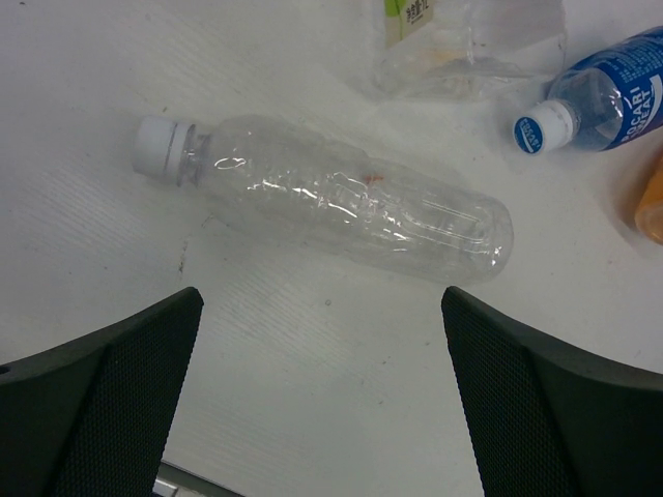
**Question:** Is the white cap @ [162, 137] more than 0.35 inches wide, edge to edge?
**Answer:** yes

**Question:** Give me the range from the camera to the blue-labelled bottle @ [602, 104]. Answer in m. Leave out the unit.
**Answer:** 0.246

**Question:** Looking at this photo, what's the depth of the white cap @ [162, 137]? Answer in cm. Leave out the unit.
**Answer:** 18.7

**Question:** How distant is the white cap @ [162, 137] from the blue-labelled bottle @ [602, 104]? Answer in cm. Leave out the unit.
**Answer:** 25.5

